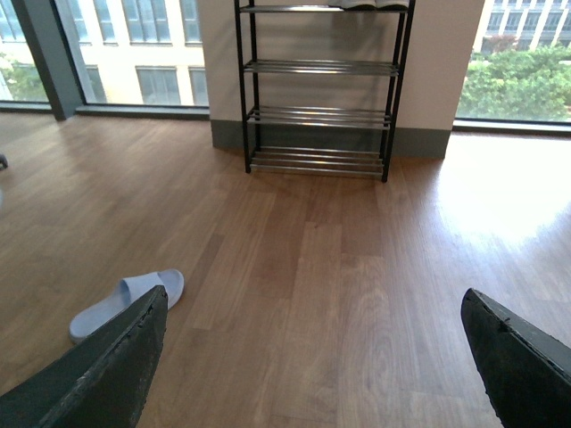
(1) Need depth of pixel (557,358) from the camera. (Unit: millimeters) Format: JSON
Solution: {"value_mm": 71}
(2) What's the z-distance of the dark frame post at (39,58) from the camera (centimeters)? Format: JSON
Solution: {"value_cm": 163.5}
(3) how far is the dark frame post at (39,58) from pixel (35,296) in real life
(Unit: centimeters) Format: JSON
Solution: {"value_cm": 139.1}
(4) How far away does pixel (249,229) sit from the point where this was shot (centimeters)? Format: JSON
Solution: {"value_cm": 98.1}
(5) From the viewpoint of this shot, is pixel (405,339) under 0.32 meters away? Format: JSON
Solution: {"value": false}
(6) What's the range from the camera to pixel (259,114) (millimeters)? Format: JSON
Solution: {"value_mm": 1425}
